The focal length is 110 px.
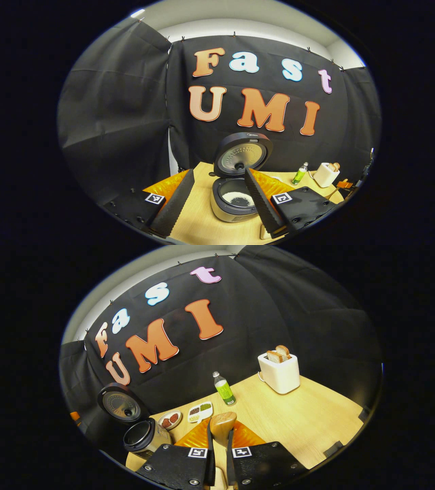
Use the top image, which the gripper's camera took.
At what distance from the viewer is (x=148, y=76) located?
676 mm

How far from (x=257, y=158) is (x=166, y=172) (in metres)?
1.035

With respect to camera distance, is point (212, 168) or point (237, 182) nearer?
point (237, 182)

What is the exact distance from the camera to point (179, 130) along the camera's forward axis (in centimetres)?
103.0

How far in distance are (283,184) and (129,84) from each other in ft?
2.945

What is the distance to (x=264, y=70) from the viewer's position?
70.4 centimetres

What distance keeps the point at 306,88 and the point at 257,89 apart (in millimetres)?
452

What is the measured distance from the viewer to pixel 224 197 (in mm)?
394

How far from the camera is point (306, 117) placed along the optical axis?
0.668 m

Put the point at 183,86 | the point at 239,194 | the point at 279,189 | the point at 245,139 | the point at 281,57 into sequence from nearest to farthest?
1. the point at 279,189
2. the point at 245,139
3. the point at 239,194
4. the point at 281,57
5. the point at 183,86

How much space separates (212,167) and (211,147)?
20.6 centimetres

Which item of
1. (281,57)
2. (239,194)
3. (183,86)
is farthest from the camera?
(183,86)

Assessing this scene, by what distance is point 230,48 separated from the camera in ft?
2.410

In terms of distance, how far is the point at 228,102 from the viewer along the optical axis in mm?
814

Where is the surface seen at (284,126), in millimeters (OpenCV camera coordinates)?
(520, 24, 731)

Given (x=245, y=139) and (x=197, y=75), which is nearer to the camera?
(x=245, y=139)

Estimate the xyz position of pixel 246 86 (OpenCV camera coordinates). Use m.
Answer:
(0.222, -0.323, 0.761)

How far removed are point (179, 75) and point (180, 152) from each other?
0.896 metres

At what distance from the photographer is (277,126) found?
0.743 metres

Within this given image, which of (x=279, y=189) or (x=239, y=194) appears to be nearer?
(x=279, y=189)

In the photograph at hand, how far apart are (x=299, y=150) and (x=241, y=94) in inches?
29.01

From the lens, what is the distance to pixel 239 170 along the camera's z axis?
0.444 meters

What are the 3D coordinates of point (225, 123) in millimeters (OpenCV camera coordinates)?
(64, -6, 855)
